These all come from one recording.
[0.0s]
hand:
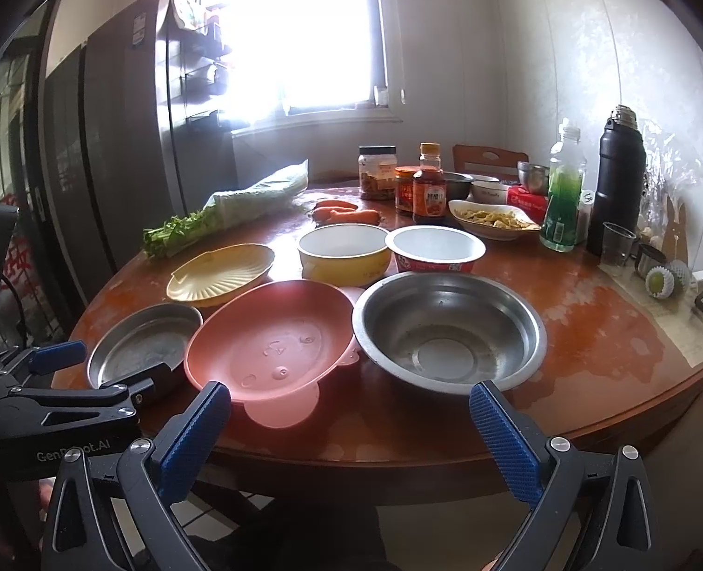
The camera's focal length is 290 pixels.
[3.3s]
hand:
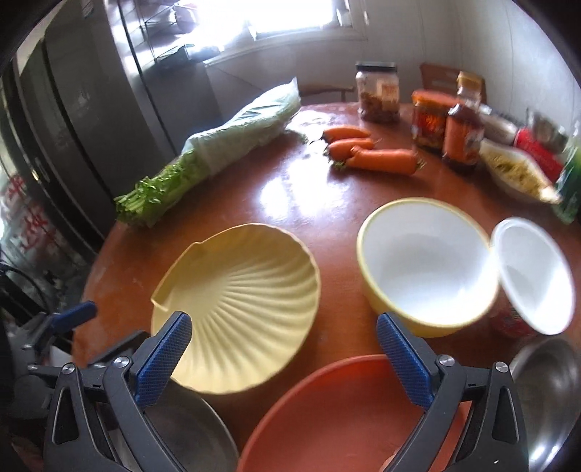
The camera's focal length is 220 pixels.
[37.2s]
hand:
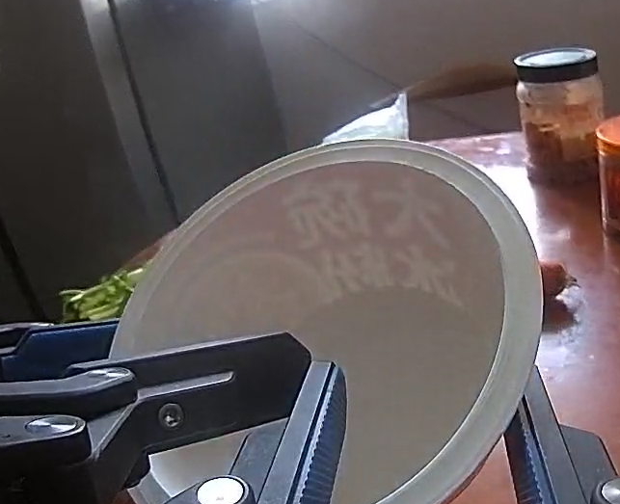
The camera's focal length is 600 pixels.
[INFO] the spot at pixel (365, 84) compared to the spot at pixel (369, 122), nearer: The spot at pixel (369, 122).
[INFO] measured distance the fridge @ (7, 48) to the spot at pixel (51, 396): 1169 millimetres.
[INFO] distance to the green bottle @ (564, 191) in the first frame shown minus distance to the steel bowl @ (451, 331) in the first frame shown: 111 millimetres.
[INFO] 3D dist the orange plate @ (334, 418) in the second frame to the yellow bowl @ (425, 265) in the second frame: 143 millimetres.
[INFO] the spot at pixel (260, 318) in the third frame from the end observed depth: 264 millimetres.
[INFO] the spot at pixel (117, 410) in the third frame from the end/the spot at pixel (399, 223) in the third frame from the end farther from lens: The spot at pixel (399, 223) in the third frame from the end.
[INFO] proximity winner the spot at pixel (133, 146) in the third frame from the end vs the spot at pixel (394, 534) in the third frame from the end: The spot at pixel (394, 534) in the third frame from the end.
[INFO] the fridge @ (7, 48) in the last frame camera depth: 1018 millimetres.
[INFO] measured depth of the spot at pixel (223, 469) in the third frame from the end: 160 millimetres.
